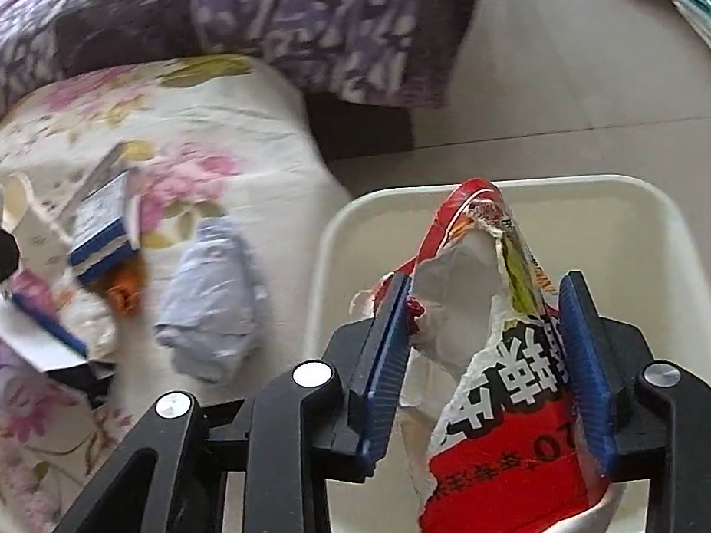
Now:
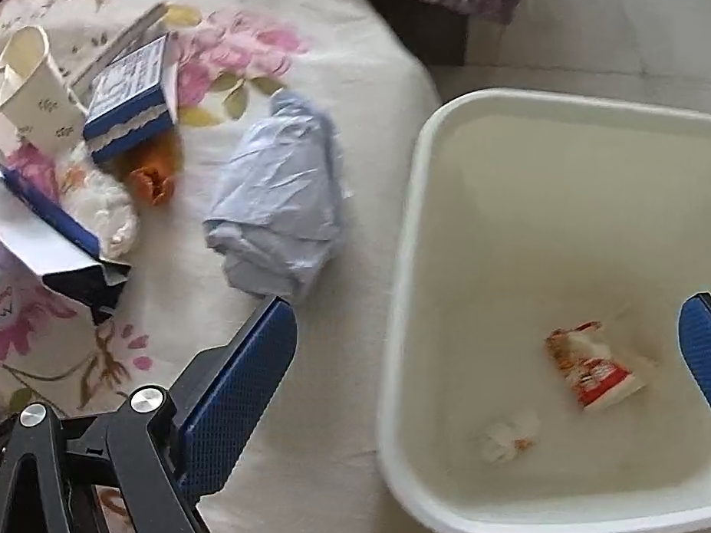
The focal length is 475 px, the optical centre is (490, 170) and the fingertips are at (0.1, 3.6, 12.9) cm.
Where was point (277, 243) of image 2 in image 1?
[205, 339]
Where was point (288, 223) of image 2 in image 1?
[212, 323]
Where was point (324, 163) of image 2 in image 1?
[240, 274]
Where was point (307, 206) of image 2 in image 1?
[226, 309]
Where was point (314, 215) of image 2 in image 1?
[233, 315]
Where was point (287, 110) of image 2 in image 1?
[209, 235]
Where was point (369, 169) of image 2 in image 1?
[284, 273]
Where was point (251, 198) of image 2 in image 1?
[184, 306]
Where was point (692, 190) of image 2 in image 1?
[596, 245]
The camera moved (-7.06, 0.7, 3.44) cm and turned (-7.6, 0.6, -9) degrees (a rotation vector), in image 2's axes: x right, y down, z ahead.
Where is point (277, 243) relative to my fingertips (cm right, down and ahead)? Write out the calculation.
Same point in image 1: (205, 339)
Lens distortion: too large to triangulate
Estimated depth ~ 16.0 cm
Right of the camera ~ -7.8 cm
Down from the camera ~ 2.7 cm
From the fingertips = (right, down, depth) - fingertips = (-7.8, 2.7, 16.0) - (0.1, 3.6, 12.9) = (-7.9, -0.9, 3.1) cm
Between the fingers? no
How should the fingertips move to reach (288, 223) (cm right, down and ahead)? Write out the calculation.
Same point in image 1: (212, 323)
Lens distortion: too large to triangulate
Estimated depth ~ 16.4 cm
Right of the camera ~ -7.5 cm
Down from the camera ~ 2.0 cm
From the fingertips = (right, down, depth) - fingertips = (-7.5, 2.0, 16.4) - (0.1, 3.6, 12.9) = (-7.6, -1.6, 3.5) cm
Between the fingers? no
